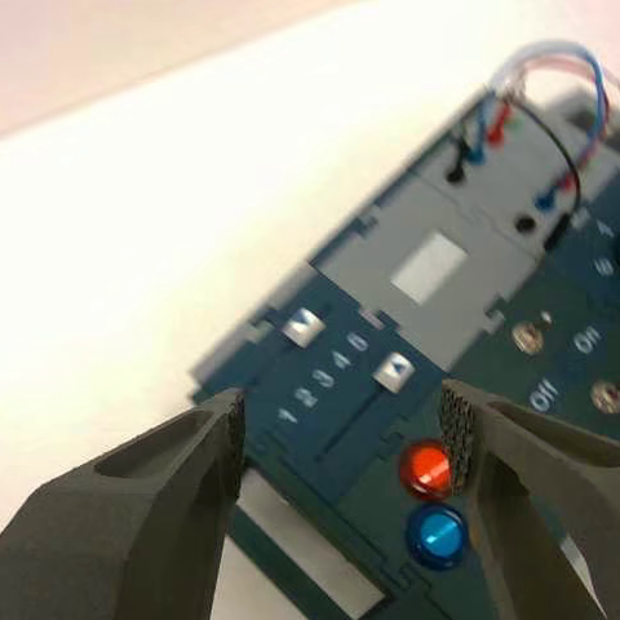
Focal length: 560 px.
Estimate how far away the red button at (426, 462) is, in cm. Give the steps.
Real size ≈ 3.0 cm
Endpoints: (426, 439), (426, 497)
Apparent size = 497 − 439 = 58 px
Distance = focal length × real size / apparent size = 560 × 3.0 / 58 = 29.0 cm
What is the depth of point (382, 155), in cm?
49.6
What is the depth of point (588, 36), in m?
0.557
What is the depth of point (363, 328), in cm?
33.4
